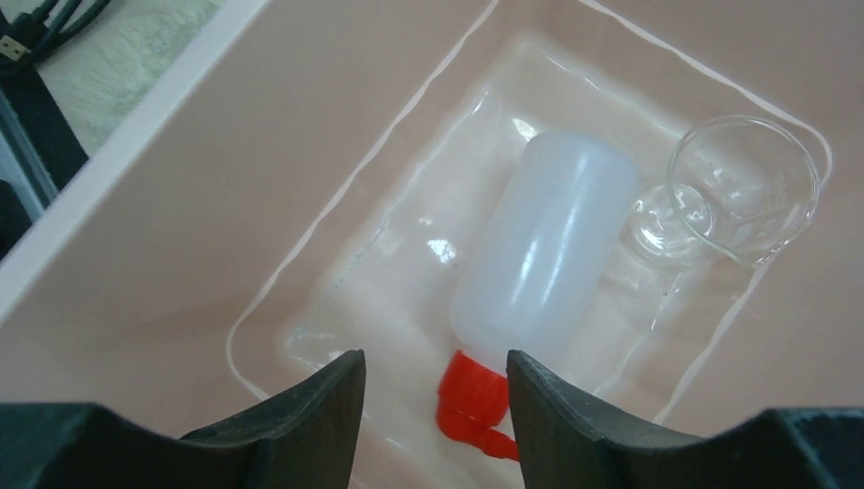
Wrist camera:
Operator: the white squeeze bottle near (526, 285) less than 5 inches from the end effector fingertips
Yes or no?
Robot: yes
